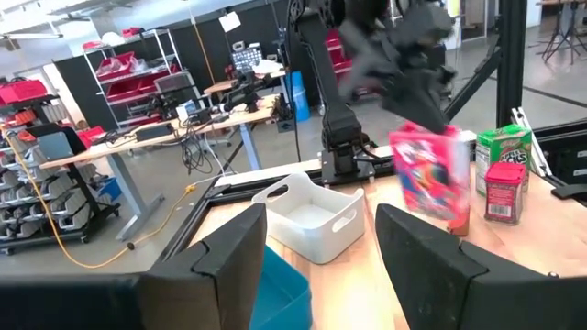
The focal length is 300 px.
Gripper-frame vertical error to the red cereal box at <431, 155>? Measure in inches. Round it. 2 in down
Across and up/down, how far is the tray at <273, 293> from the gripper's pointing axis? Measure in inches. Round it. 2 in to the left, 11 in down
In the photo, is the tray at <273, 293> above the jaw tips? no
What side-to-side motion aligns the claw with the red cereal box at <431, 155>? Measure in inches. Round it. 6 in to the right
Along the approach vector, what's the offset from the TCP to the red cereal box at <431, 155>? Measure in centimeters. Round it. approximately 23 cm
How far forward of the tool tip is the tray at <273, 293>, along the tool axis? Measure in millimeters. approximately 268 mm
